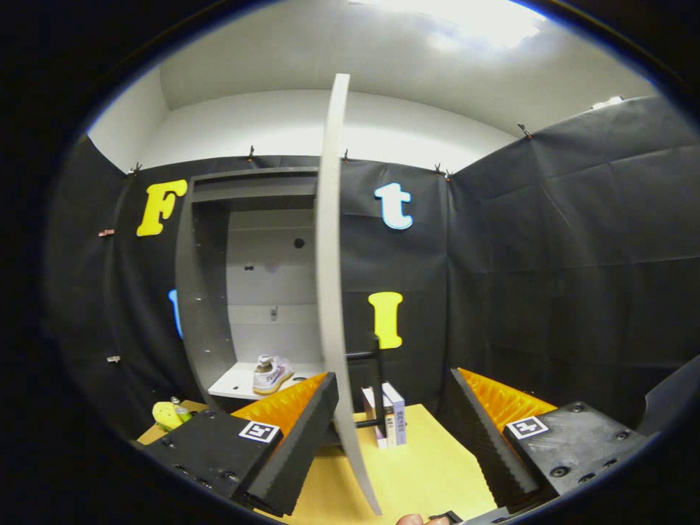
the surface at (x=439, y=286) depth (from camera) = 101 centimetres
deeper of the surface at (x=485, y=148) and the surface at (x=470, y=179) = The surface at (x=485, y=148)
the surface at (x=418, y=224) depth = 103 centimetres
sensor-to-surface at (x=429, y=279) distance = 101 centimetres
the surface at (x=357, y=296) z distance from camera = 96 centimetres
